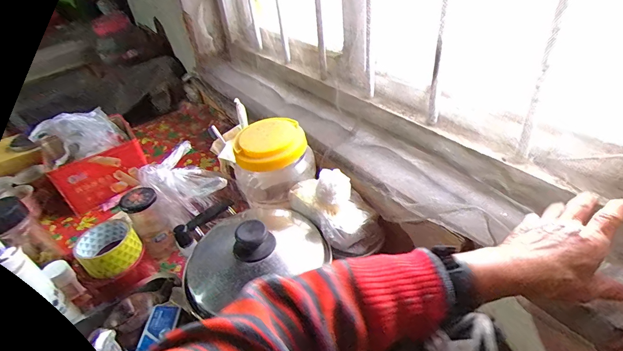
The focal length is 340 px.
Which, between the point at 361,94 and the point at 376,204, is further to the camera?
the point at 361,94

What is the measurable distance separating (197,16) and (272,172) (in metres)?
0.702

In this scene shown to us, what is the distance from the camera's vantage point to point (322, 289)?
28.5 centimetres

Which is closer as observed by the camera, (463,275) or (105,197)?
(463,275)

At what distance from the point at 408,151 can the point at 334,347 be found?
0.366 meters

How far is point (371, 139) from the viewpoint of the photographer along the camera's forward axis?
59.3 centimetres

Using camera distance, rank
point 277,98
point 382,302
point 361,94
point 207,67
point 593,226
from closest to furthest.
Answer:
point 382,302 < point 593,226 < point 361,94 < point 277,98 < point 207,67

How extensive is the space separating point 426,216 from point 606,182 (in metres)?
0.207

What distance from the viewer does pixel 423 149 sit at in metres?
0.538

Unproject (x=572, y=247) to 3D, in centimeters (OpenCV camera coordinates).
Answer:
(22.6, 6.2, 29.8)

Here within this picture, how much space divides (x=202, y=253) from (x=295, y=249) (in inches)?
5.66

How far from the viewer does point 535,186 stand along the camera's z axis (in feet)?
1.359

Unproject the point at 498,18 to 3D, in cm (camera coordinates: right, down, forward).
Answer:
(24.9, -21.0, 45.9)

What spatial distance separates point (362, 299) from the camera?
0.913 ft

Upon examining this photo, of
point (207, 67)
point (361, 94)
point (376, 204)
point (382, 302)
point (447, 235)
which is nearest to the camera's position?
point (382, 302)

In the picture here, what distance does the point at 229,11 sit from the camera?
3.411 ft

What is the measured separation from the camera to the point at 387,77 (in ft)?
2.056

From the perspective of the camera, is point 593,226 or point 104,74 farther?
point 104,74

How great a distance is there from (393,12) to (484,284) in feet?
1.634

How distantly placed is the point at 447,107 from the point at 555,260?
0.297 m

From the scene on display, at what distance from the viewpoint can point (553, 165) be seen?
434 millimetres

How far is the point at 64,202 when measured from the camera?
0.834m

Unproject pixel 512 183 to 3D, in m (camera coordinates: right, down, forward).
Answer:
(0.251, 0.010, 0.428)
